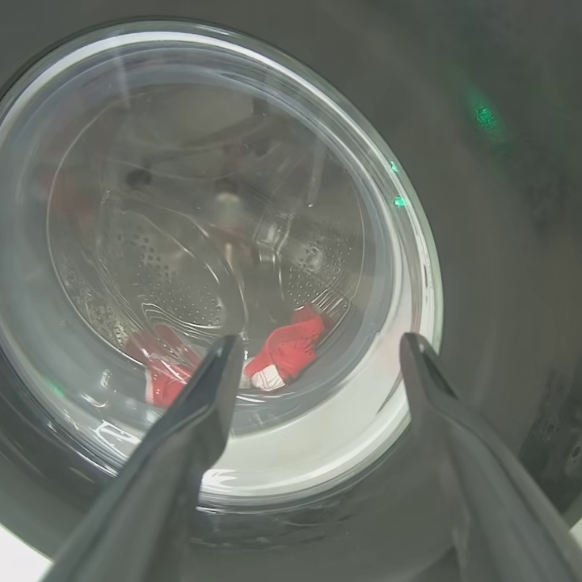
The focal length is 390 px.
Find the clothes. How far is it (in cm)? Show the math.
Pixel: (288, 348)
Edge pixels: (270, 335), (304, 369)
Size in pixels = √((304 − 270)² + (369 − 335)²) = 48 px
Physical size ≈ 5.1 cm
Depth = focal length × physical size / size in pixels = 390 × 5.1 / 48 = 41.4 cm
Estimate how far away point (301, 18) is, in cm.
22.8
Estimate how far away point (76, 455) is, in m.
0.32
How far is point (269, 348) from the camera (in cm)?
41.4
